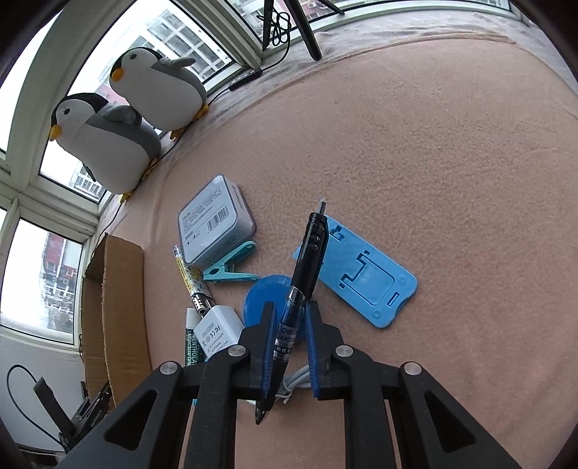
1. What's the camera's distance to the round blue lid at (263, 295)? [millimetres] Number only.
145
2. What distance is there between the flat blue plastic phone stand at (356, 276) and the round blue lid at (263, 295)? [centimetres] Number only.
6.1
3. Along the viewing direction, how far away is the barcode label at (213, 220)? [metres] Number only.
0.177
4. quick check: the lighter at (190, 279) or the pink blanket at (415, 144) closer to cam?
pink blanket
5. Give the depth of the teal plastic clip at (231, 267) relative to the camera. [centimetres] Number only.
17.6
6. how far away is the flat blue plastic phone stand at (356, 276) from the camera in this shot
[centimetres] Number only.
12.8
